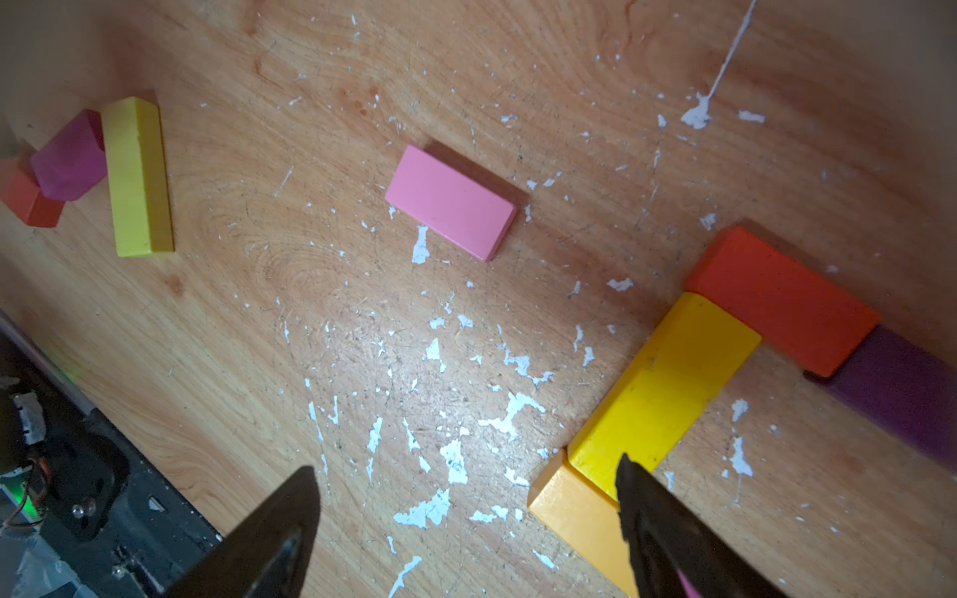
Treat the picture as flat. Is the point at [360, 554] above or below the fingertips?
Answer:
below
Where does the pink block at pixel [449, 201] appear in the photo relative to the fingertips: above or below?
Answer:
above
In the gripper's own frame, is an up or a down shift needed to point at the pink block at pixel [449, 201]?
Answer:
up
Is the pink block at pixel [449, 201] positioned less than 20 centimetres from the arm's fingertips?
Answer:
yes
